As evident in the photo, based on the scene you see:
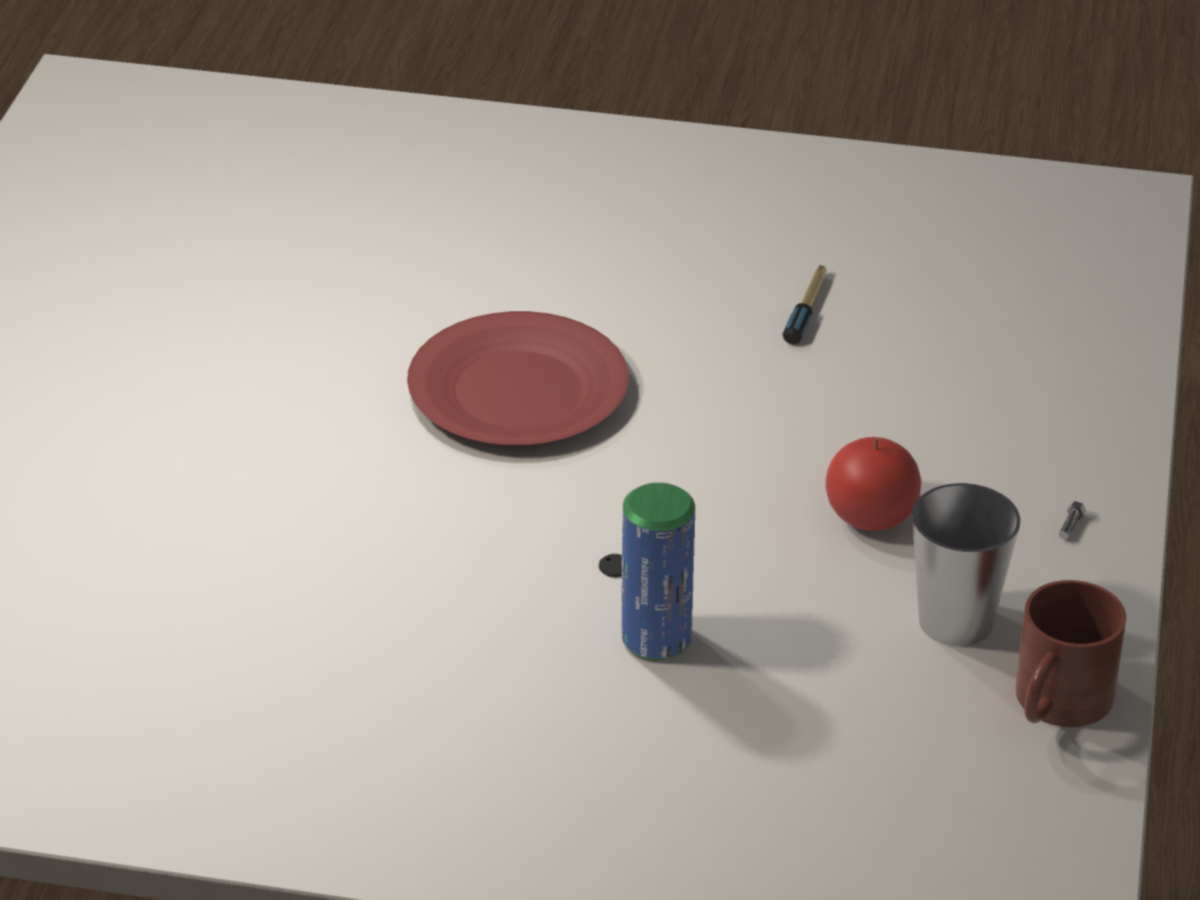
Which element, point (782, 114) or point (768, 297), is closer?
point (768, 297)

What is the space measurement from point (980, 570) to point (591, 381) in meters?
0.44

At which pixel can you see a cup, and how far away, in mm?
[962, 559], 2211 mm

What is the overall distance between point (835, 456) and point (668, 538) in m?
0.23

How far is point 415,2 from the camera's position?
457.2 centimetres

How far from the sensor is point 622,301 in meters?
2.62

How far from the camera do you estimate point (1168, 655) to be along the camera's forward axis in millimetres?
3435

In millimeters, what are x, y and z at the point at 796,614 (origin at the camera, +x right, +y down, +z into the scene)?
(149, 125, 2306)

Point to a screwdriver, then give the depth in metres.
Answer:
(803,310), 2.584 metres

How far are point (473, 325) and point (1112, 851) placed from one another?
0.76m

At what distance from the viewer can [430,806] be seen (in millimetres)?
2145

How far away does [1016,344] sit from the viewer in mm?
2576

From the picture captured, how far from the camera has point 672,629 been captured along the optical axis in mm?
2245

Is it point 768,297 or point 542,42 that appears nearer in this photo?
point 768,297

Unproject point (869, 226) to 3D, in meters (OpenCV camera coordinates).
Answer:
(0.241, -0.200, 2.715)

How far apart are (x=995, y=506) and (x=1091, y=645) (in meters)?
0.15

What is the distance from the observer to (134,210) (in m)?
2.73

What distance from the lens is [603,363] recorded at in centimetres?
253.3

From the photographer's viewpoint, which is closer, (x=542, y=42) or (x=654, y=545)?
(x=654, y=545)
